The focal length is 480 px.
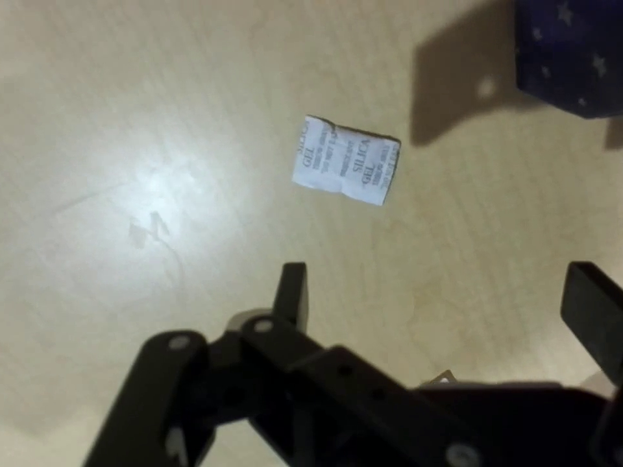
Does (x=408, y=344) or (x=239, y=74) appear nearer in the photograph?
(x=239, y=74)

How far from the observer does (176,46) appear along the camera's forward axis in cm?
23.0

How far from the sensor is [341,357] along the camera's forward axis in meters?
0.096

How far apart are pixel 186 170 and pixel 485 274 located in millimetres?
171

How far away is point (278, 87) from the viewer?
23.2 centimetres

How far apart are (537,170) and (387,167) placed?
0.251ft

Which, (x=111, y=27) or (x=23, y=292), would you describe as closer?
(x=111, y=27)

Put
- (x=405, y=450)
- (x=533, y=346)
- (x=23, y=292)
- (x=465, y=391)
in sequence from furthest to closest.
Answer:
1. (x=23, y=292)
2. (x=533, y=346)
3. (x=465, y=391)
4. (x=405, y=450)

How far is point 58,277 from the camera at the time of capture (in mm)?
288

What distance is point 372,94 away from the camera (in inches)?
9.02

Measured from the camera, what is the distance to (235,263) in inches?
10.75

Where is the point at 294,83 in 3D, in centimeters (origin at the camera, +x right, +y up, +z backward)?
(-0.8, 7.2, -23.1)

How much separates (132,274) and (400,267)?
0.153 metres

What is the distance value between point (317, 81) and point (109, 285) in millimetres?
168

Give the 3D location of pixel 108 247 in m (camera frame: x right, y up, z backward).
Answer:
(-0.113, -0.008, -0.277)

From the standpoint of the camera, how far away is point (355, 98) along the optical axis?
23.1cm

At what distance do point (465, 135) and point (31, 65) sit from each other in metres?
0.213

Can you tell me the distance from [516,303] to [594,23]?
159mm

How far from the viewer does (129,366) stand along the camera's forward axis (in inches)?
12.22

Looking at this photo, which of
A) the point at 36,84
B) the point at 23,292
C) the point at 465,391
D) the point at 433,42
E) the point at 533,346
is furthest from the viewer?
the point at 23,292

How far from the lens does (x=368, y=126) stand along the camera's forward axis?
0.772 ft

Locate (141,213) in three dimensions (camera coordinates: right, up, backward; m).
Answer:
(-0.092, 0.011, -0.267)
